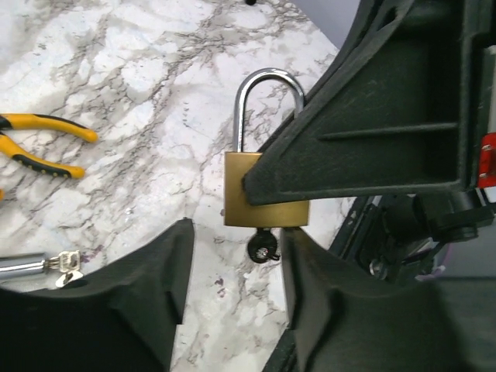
### Seen in this image, does the gripper lie right or left of the silver shackle at pixel (266, 74)?
(A) left
(B) right
(A) left

### Relative to the photo, should the padlock at pixel (242, 215) be pushed down or up so it arrives at the silver shackle at pixel (266, 74)?
(A) up
(B) down
(A) up

